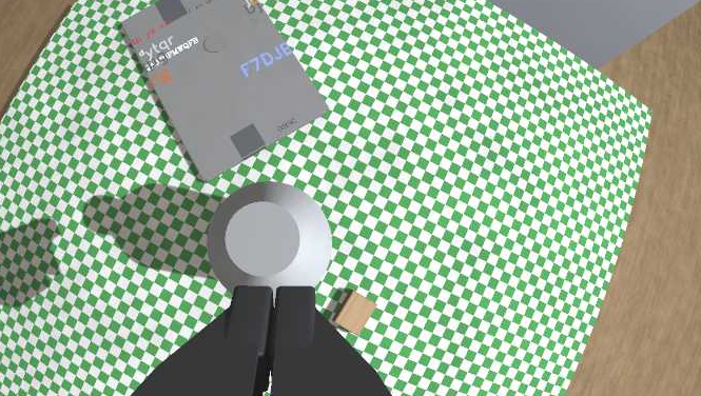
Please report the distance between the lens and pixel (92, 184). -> From the lens, pixel (92, 184) is about 362 millimeters away.
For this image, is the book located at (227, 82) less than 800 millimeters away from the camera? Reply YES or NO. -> YES.
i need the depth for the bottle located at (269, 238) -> The distance from the camera to the bottle located at (269, 238) is 176 millimeters.
